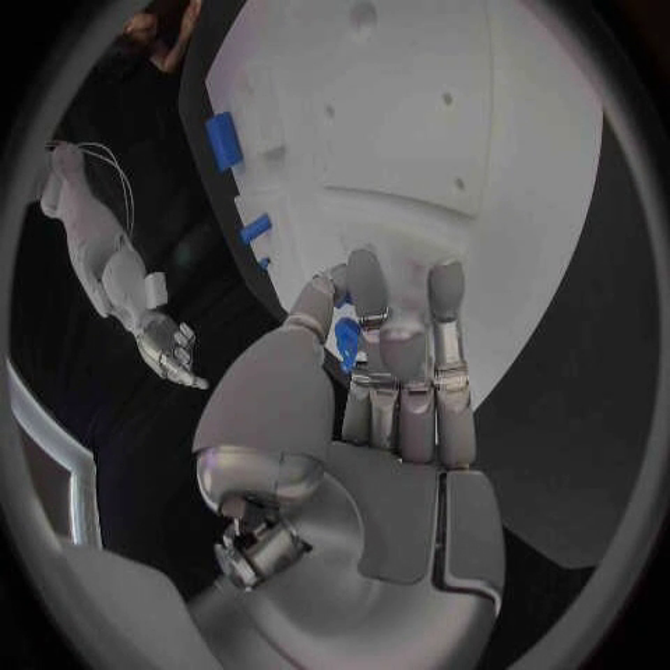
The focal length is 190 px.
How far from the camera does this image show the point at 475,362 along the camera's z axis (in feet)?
0.415

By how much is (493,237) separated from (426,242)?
0.128 feet

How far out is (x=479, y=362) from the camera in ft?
0.403

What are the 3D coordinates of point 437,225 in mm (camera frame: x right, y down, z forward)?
(57, -52, 96)

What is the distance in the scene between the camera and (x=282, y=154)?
0.145 m

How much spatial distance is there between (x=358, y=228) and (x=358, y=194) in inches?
0.82

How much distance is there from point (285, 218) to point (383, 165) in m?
0.141

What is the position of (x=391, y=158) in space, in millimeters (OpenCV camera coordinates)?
(28, -78, 85)

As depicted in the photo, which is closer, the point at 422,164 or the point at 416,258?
the point at 422,164

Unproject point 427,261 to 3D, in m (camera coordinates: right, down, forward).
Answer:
(0.054, -0.037, 0.107)

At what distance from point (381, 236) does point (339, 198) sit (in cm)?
4.4

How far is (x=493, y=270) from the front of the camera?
84mm

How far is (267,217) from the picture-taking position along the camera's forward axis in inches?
8.06

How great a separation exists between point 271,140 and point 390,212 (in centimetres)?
11.5

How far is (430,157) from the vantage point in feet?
0.234

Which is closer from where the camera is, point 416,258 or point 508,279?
point 508,279

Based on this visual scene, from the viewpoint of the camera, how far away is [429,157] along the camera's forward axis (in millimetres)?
72

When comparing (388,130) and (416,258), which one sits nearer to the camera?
(388,130)

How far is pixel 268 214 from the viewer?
20.7 centimetres

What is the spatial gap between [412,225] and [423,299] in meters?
0.041

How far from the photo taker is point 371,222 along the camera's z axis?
12.5 cm
